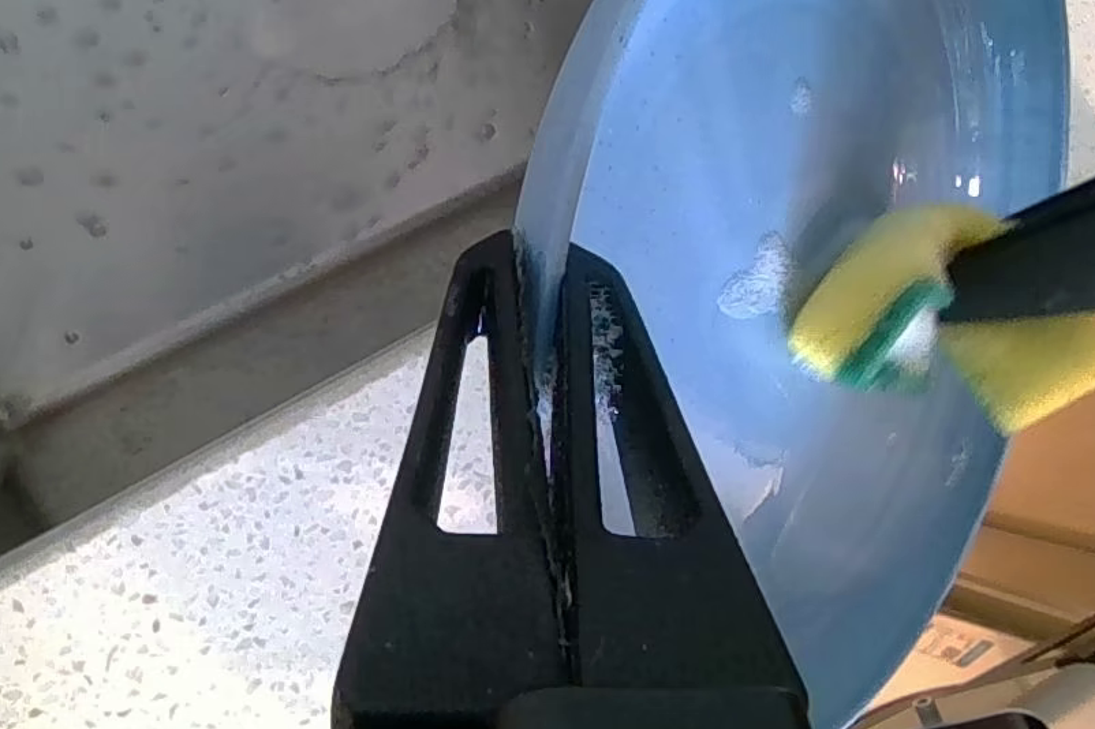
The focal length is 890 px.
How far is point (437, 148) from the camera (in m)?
0.53
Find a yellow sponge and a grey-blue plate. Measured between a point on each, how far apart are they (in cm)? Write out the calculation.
Yellow sponge: pixel (864, 333), depth ≈ 21.0 cm
Grey-blue plate: pixel (815, 71), depth ≈ 20.2 cm
Gap in the image plane ≈ 6.2 cm
Depth gap = 21.0 − 20.2 = 0.8 cm
Total distance = √(gap in the image plane² + depth gap²) = √(6.2² + 0.8²) = 6.3 cm
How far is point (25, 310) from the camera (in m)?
0.45
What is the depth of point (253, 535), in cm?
27.9
